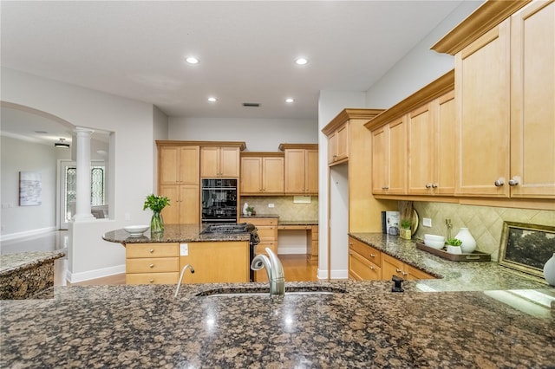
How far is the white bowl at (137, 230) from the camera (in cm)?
289.8
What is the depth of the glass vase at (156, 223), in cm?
312.9
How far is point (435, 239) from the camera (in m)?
2.332
